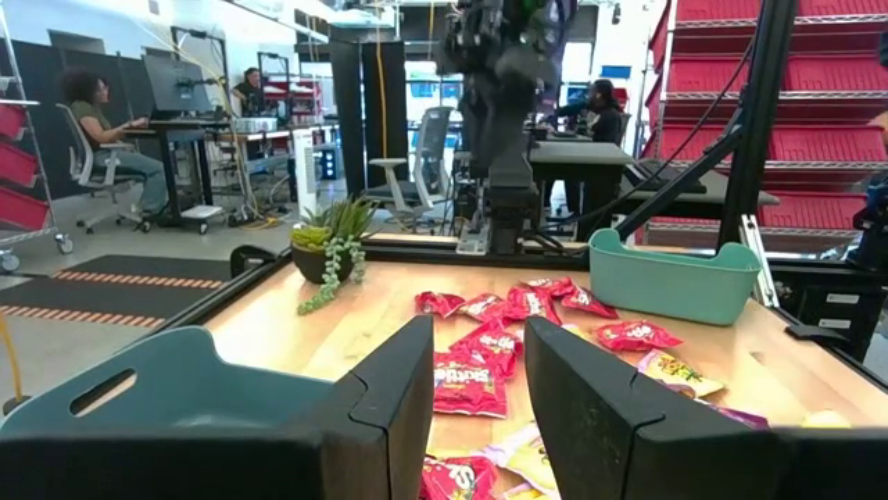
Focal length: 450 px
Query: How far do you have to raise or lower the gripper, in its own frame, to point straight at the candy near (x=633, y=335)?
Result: down by 19.9 cm
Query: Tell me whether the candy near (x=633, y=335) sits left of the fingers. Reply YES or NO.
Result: NO
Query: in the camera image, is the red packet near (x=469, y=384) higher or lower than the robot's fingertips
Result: lower
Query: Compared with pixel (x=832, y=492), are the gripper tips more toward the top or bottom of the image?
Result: top
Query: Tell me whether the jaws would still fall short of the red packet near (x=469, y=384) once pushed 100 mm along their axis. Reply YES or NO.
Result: YES
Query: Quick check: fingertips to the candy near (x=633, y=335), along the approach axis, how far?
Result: 34.3 cm
